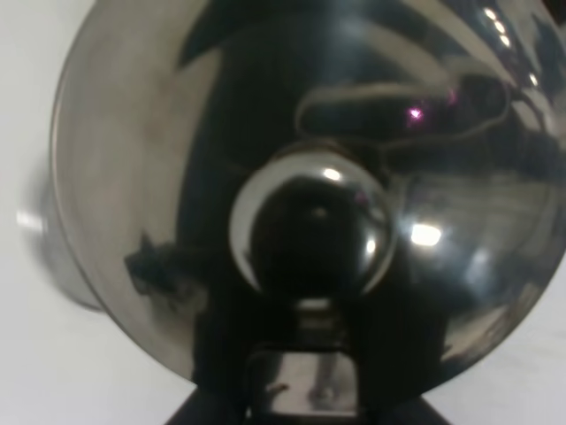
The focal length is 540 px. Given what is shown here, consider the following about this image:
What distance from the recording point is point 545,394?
24.1 centimetres

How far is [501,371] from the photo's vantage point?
9.72 inches

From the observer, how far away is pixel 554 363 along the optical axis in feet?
0.77

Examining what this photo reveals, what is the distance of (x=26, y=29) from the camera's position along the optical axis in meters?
0.30

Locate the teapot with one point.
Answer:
(301, 177)

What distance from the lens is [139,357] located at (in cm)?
34.6
